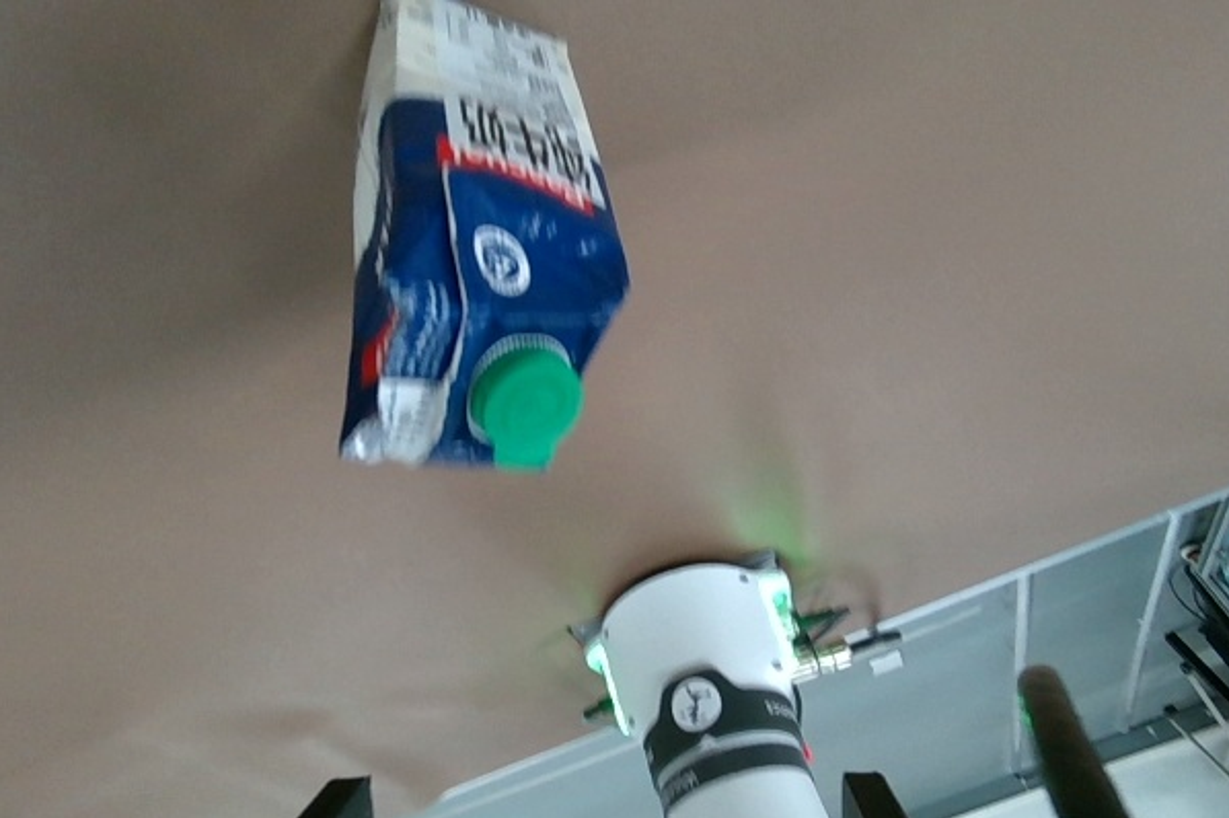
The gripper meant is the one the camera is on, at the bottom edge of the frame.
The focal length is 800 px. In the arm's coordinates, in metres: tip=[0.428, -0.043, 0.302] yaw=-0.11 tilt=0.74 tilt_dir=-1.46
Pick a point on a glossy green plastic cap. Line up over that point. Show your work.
Glossy green plastic cap: at (525, 403)
Going straight down, the gripper lands at: (547, 444)
Gap right in the picture ≈ -0.005 m
Gap up in the picture ≈ 0.015 m
Picture right, in the arm's axes = (cos(yaw), sin(yaw)) = (cos(-0.11), sin(-0.11)) = (0.994, -0.110)
Picture up, in the arm's axes = (-sin(yaw), cos(yaw)) = (0.110, 0.994)
Move = gap right * picture right + gap up * picture up = -0.005 * (0.994, -0.110) + 0.015 * (0.110, 0.994) = (-0.003, 0.015) m
Goal = tip + move = (0.428, -0.043) + (-0.003, 0.015) = (0.425, -0.028) m
Distance to move = sqrt((-0.003)^2 + 0.015^2) = 0.015 m
Lined up before moving (within 0.02 m)? 0.015 < 0.02, so yes
